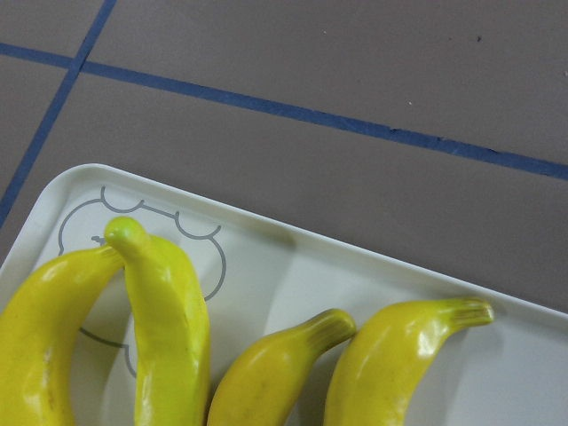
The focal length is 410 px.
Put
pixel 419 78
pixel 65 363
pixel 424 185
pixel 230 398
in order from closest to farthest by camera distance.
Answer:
pixel 230 398 < pixel 65 363 < pixel 424 185 < pixel 419 78

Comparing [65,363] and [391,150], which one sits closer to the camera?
[65,363]

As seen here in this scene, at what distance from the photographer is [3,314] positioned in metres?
0.219

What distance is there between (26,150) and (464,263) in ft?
0.988

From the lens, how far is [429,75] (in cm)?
28.0

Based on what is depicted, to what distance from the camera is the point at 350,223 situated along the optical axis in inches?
10.03

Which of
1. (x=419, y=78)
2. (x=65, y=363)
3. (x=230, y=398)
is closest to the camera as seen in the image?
(x=230, y=398)

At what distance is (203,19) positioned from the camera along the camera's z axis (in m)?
0.312

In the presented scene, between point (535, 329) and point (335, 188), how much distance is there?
5.40 inches

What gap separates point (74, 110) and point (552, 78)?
329 mm

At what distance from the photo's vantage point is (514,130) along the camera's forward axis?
26.3 centimetres

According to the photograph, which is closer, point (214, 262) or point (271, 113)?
point (214, 262)

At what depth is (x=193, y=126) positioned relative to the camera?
28.5cm

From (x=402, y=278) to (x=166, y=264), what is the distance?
13.4 centimetres

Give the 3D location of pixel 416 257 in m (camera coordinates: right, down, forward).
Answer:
(0.078, 0.025, 0.245)

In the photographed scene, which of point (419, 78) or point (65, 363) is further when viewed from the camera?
point (419, 78)

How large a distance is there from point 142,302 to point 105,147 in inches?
5.49

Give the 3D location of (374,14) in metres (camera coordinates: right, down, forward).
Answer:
(0.066, -0.146, 0.299)

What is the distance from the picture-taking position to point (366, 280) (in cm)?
24.2

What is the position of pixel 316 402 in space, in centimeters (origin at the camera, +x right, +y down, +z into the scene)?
(1.8, 10.3, 22.8)

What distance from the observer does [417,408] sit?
0.723 ft

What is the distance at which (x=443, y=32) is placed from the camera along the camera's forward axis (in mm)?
289

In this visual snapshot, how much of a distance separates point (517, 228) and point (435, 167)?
0.060 m
